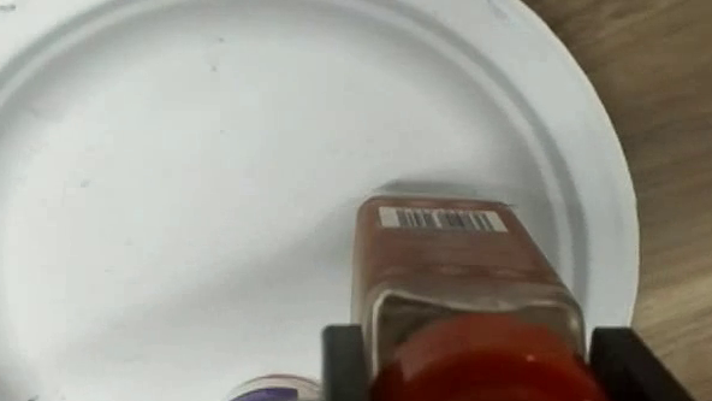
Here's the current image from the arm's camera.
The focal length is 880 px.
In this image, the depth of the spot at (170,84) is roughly 24 centimetres.
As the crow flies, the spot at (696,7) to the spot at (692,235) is 7 centimetres.
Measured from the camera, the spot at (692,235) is 27 centimetres away.
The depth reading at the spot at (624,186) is 24 centimetres.
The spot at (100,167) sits 25 centimetres from the camera.
